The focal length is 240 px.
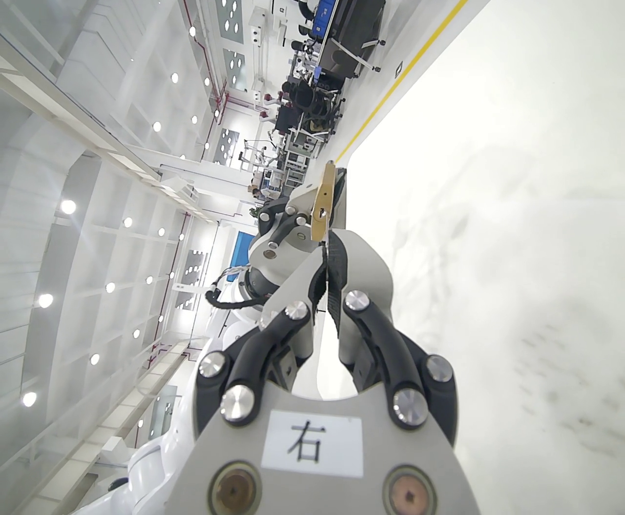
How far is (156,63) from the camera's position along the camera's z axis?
3965 millimetres

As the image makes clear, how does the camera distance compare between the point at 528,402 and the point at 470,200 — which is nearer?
the point at 528,402

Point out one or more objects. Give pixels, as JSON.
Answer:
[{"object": "thin key", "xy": [327, 229]}]

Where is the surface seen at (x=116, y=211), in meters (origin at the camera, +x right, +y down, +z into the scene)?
(-3.554, -0.578, 3.870)

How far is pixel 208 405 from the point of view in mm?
63

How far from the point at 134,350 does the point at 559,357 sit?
253.98 inches

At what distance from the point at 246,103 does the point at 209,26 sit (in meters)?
1.707

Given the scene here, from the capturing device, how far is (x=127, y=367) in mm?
4432

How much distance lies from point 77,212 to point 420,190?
4.672 m

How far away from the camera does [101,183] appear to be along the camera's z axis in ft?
11.408

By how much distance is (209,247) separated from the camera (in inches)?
228.71

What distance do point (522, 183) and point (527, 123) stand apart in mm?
49

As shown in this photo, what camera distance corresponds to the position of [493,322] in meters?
0.175

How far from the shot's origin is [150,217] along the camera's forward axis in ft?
15.645

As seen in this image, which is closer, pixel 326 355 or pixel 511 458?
pixel 511 458

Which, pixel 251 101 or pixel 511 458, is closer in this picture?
pixel 511 458

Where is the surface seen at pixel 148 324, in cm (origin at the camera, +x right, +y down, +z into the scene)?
(-387.3, 178.1, 504.2)

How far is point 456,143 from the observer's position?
0.817 ft
